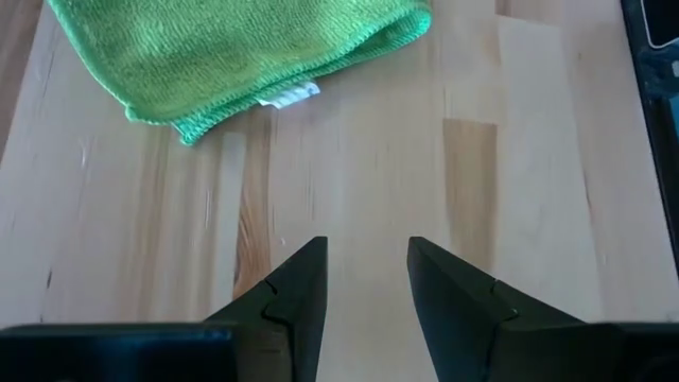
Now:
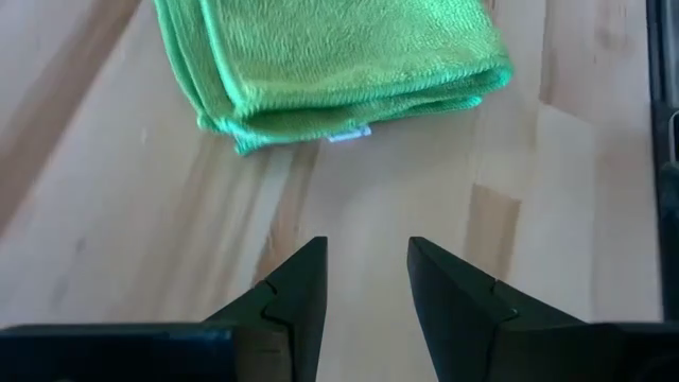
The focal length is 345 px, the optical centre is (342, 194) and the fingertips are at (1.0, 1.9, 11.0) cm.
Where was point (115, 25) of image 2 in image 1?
[19, 44]
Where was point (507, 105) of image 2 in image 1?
[462, 24]
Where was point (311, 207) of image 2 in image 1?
[277, 182]
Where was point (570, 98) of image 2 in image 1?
[529, 3]
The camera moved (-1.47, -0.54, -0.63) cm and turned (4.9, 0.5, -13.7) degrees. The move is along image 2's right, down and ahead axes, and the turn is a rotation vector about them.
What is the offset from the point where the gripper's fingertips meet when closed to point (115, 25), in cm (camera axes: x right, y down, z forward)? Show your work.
In image 1: (19, 44)
Lens distortion: small
Without the rotation = (19, 44) rotated by (-4.9, -0.5, 13.7) degrees = (67, 8)
Parallax in x = 67 - 115 = -48 px
Pixels from centre = 67 - 342 = -275 px
Depth = (focal length × move right - pixels from centre × move ahead) / parallax = (345 × (-1.47) - (-275) × (-0.63)) / (-48) = (-507.15 - 173.25) / (-48) = -680.4 / (-48) = 14.2 cm
Right of the camera ≈ -9.5 cm
Down from the camera ≈ -7.1 cm
Offset = (right, down, depth) - fingertips = (-9.5, -7.1, 14.2) - (1.0, 1.9, 11.0) = (-10.5, -9.0, 3.2) cm
Is that point where the fingertips would close? no
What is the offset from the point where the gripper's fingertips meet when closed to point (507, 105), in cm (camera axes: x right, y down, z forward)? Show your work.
In image 1: (462, 24)
Lens distortion: small
Without the rotation = (462, 24) rotated by (-4.9, -0.5, 13.7) degrees = (487, 91)
Parallax in x = 487 - 507 = -20 px
Pixels from centre = 487 - 342 = 145 px
Depth = (focal length × move right - pixels from centre × move ahead) / parallax = (345 × (-1.47) - 145 × (-0.63)) / (-20) = (-507.15 - (-91.35)) / (-20) = -415.8 / (-20) = 20.8 cm
Right of the camera ≈ 10.1 cm
Down from the camera ≈ -5.4 cm
Offset = (right, down, depth) - fingertips = (10.1, -5.4, 20.8) - (1.0, 1.9, 11.0) = (9.1, -7.3, 9.8) cm
Is that point where the fingertips would close? no
